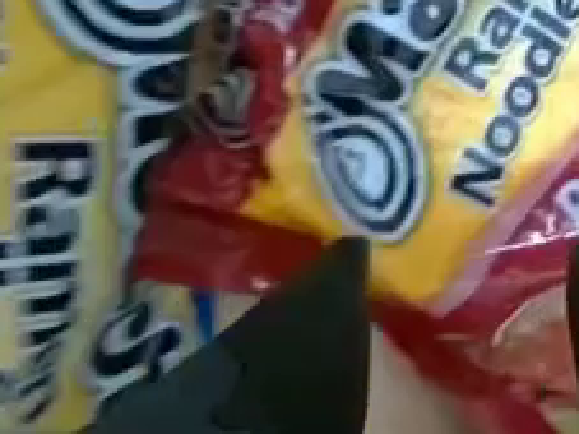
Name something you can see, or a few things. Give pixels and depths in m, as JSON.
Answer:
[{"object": "red-and-yellow Roast Beef packet", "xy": [547, 52], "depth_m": 0.120}]

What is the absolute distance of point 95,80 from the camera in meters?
0.10

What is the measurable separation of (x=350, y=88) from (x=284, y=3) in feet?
0.05

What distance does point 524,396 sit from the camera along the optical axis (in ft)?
0.46

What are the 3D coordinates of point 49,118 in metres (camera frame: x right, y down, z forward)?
(-0.027, -0.011, 0.096)

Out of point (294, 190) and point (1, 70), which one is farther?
point (294, 190)

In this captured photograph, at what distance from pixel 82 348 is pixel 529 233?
0.217ft

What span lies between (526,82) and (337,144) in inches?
1.23

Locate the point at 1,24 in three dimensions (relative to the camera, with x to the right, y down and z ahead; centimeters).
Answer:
(-3.1, -2.1, 9.1)

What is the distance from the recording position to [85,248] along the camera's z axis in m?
0.10

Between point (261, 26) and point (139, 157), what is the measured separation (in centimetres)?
2.4

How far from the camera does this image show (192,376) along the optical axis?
2.81 inches

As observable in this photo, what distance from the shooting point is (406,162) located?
0.12m

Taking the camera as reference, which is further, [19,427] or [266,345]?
[19,427]

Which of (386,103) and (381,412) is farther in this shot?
(381,412)

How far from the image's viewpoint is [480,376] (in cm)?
13.6

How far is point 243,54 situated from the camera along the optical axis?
110 millimetres

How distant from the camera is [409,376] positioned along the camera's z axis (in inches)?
6.67
